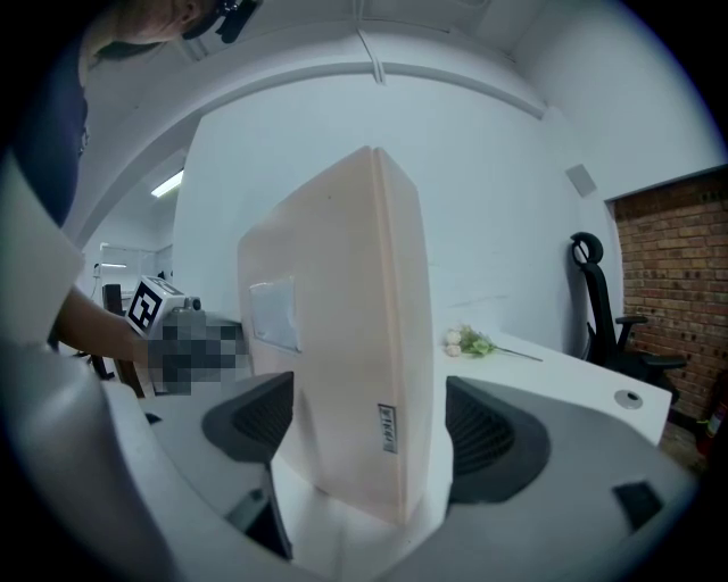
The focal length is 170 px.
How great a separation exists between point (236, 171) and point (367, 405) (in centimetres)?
87.9

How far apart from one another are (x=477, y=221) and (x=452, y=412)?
71.2 centimetres

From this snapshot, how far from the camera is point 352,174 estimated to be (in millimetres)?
81

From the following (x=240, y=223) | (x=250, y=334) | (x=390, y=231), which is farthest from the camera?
(x=240, y=223)

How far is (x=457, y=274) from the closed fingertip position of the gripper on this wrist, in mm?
579

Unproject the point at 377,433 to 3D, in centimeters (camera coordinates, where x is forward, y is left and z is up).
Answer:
(7.4, -0.6, -7.4)

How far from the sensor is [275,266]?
107 millimetres

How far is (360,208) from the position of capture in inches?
3.12

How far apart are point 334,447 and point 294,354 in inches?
2.72

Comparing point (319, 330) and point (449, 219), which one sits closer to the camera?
point (319, 330)

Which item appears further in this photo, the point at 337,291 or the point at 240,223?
the point at 240,223

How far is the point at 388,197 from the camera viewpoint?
7.5 cm

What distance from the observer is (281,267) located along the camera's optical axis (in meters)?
0.104

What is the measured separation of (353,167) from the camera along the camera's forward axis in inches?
3.16

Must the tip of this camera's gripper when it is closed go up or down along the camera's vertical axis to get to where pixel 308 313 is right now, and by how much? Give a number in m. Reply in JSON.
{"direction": "up", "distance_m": 0.041}

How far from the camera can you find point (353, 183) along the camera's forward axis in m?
0.081

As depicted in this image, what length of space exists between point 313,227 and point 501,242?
76.5cm

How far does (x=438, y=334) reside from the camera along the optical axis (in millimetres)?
565

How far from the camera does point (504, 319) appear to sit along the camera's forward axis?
57.8cm

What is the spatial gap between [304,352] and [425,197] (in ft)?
2.119

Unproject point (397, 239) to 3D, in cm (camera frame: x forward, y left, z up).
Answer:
(8.4, -1.7, 2.7)

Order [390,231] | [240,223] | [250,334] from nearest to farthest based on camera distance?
[390,231] < [250,334] < [240,223]

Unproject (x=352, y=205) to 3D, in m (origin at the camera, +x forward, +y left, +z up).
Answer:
(0.082, 0.007, 0.044)

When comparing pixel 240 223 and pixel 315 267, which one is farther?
pixel 240 223

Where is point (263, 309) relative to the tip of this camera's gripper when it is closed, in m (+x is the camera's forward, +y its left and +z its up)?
(0.012, 0.070, 0.040)

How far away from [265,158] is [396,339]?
81.8cm

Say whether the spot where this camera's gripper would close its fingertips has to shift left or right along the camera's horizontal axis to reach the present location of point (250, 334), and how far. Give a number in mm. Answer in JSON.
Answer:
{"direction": "left", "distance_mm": 96}
